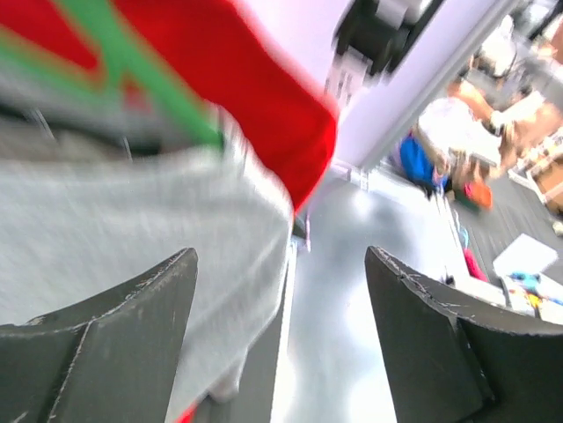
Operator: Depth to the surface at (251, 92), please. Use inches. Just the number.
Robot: 10.4
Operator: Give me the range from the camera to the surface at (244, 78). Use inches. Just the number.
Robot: 10.2
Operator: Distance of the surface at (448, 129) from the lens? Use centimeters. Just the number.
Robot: 90.7
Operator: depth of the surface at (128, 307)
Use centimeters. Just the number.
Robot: 8.5
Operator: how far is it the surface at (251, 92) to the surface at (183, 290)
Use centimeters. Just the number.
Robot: 18.3
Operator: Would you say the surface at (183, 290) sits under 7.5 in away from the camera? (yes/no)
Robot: Yes
